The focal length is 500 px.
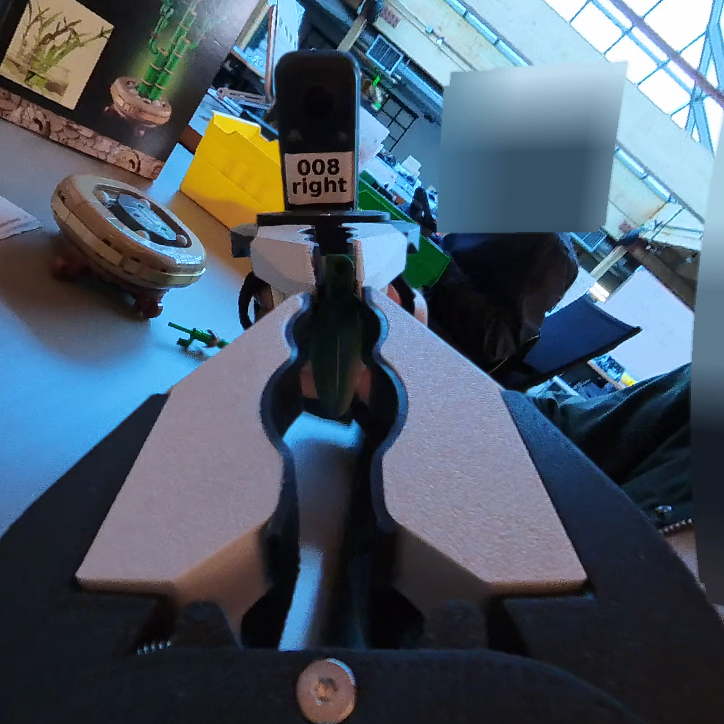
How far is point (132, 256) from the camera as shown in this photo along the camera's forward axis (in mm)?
297

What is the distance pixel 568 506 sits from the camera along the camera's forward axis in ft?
0.25

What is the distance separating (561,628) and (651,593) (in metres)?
0.01

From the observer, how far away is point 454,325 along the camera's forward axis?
113.6 cm

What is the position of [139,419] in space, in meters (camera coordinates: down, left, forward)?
(0.010, 0.040, 0.088)

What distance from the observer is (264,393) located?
0.10 m

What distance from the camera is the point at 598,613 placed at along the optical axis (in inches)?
2.49

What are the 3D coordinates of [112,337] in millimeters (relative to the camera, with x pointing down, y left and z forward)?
(-16, 154, 303)

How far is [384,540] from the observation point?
7.7 centimetres

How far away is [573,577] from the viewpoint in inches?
2.62

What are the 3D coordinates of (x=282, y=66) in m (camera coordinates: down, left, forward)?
(-0.153, 0.041, 0.251)

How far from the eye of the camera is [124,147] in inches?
20.01

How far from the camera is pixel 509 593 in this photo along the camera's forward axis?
0.214 feet

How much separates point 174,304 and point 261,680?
368 mm
